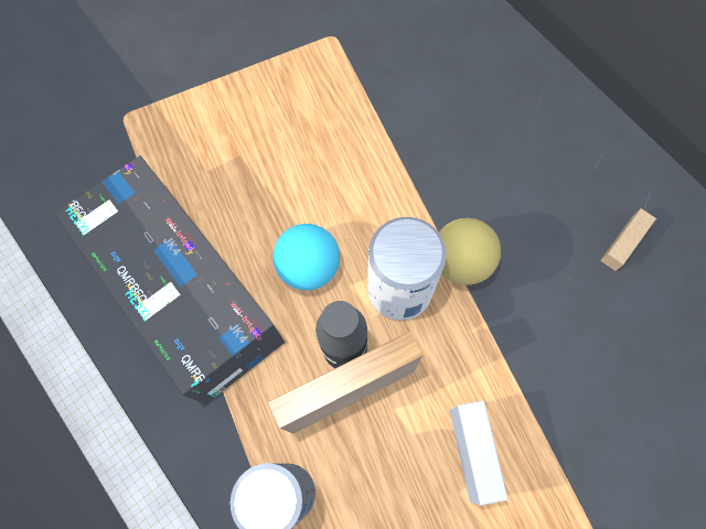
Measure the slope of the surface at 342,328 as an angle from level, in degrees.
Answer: 1
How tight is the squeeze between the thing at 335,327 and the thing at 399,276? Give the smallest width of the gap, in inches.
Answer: 1.1
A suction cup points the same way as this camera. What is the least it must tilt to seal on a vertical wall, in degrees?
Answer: 72
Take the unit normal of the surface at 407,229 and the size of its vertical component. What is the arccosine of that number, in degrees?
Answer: 0
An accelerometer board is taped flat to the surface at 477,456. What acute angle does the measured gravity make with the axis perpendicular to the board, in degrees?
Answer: 1
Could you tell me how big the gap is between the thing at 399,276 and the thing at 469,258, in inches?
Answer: 0.2
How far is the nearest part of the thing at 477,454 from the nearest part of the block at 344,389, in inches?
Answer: 1.9
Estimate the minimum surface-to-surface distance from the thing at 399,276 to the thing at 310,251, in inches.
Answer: 1.2
